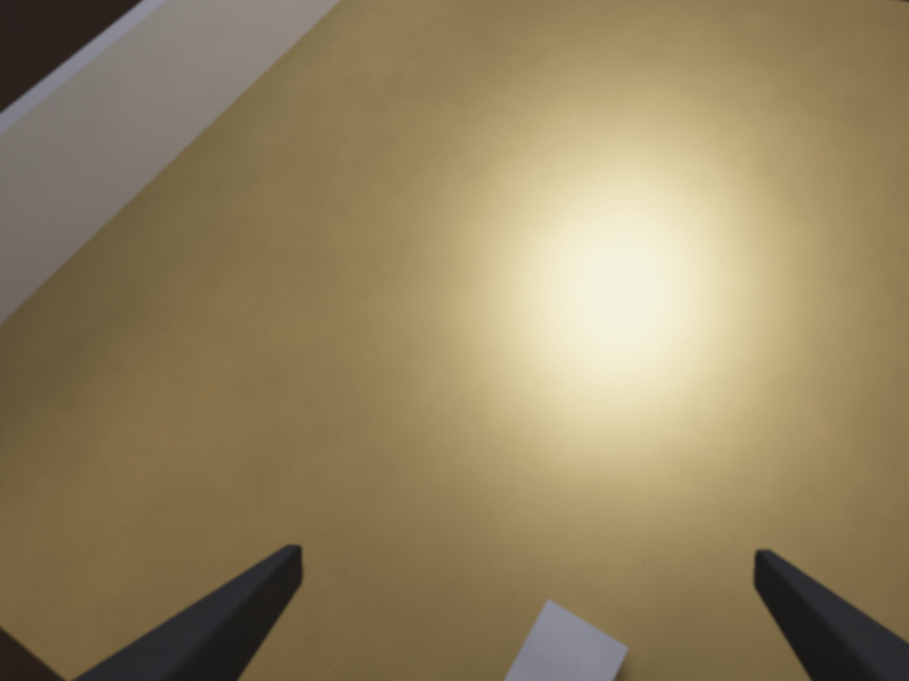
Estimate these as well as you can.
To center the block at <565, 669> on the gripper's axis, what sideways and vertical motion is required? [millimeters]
16 millimeters to the right, then 140 millimeters down
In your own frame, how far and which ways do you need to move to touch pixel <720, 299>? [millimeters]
141 millimeters to the right, then 37 millimeters up, then 342 millimeters forward
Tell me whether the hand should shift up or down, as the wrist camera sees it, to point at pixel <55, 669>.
down
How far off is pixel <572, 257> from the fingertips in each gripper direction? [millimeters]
32 millimeters to the right, then 69 millimeters up, then 380 millimeters forward
